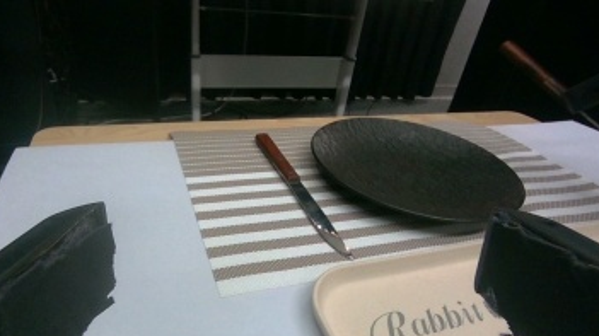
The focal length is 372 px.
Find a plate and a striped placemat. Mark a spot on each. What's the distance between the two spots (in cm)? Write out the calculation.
Plate: pixel (418, 168), depth ≈ 39.4 cm
Striped placemat: pixel (239, 222), depth ≈ 30.4 cm
Offset across the image ≈ 19.4 cm
Depth offset = 39.4 − 30.4 = 9.0 cm
Straight-line distance = √(offset across the image² + depth offset²) = √(19.4² + 9.0²) = 21.4 cm
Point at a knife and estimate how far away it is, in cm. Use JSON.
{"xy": [299, 193], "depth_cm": 34.0}
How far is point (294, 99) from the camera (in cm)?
235.3
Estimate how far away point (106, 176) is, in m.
0.345
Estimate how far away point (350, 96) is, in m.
2.423
